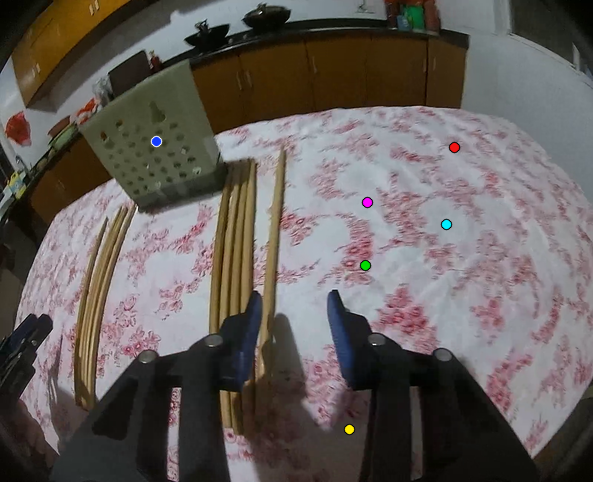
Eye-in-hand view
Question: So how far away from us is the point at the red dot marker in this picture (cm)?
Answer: 23.8 cm

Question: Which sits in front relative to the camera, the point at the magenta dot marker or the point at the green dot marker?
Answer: the point at the green dot marker

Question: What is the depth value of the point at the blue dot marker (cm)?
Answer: 18.0 cm

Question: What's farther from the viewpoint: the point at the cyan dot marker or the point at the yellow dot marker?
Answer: the point at the cyan dot marker

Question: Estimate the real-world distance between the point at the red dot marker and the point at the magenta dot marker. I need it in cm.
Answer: 18.7 cm

